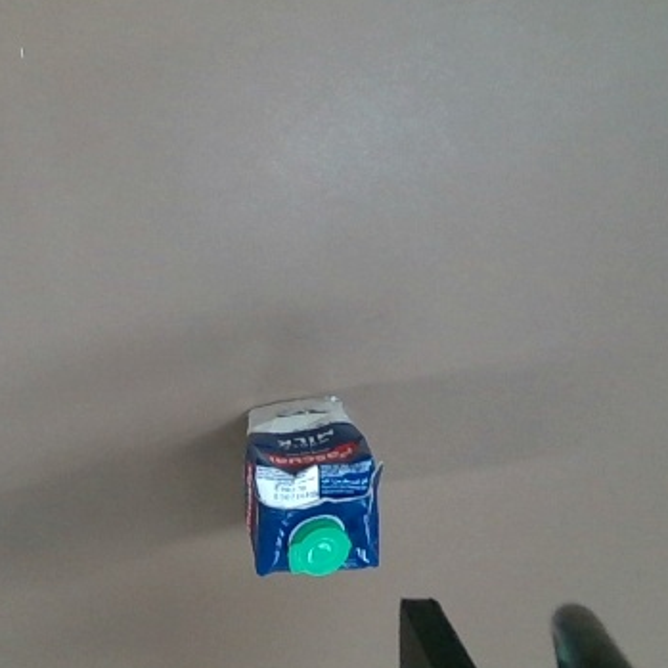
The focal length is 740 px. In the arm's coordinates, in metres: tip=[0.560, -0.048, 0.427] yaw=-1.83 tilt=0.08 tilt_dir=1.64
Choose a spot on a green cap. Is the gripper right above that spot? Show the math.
Green cap: at (322, 546)
Going straight down, the gripper lands at: (251, 342)
Error right in the picture ≈ 0.045 m
Error up in the picture ≈ -0.083 m
Picture right, in the arm's axes = (cos(yaw), sin(yaw)) = (cos(-1.83), sin(-1.83)) = (-0.256, -0.967)
Picture up, in the arm's axes = (-sin(yaw), cos(yaw)) = (0.967, -0.256)
Move = error right · picture right + error up · picture up = 0.045 · (-0.256, -0.967) + (-0.083) · (0.967, -0.256) = (-0.092, -0.022) m
Goal = tip + move = (0.560, -0.048) + (-0.092, -0.022) = (0.468, -0.070) m
Distance to move = √((-0.092)² + (-0.022)²) = 0.095 m
Lined up (within 0.02 m)? 0.095 ≥ 0.02, so no
